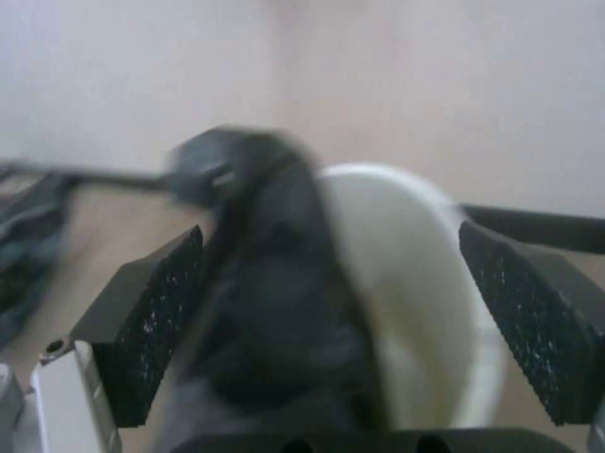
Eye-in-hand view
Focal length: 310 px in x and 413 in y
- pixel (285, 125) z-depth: 24 inches
